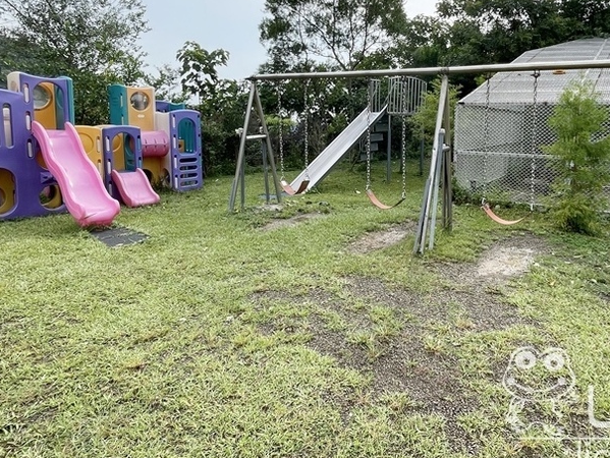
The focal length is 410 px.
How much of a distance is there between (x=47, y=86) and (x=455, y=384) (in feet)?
22.6

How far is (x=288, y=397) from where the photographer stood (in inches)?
86.4

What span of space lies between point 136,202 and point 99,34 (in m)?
6.66

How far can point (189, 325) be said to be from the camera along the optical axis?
302 centimetres

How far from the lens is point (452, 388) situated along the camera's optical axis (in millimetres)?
2137

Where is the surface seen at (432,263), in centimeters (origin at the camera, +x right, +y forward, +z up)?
(128, 391, -32)

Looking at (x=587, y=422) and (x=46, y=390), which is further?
(x=46, y=390)

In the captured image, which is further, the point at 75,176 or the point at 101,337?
the point at 75,176

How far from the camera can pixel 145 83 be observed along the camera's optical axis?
10.9m

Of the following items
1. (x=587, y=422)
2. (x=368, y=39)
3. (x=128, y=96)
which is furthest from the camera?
(x=368, y=39)

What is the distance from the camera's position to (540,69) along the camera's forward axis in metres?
3.74

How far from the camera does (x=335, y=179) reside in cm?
919

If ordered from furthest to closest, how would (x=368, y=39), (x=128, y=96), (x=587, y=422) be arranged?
1. (x=368, y=39)
2. (x=128, y=96)
3. (x=587, y=422)

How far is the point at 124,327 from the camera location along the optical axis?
3044mm

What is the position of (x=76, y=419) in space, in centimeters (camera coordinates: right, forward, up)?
(-98, 221, -83)

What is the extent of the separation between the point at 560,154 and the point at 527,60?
5.24 m

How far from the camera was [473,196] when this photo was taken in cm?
654

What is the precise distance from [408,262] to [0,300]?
10.6 feet

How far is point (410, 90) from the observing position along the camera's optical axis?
29.9 ft

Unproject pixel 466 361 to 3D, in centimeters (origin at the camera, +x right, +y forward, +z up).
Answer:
(96, 234, -75)

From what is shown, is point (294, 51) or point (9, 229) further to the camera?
point (294, 51)

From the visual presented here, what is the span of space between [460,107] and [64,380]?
6351 mm

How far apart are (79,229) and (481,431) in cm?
518
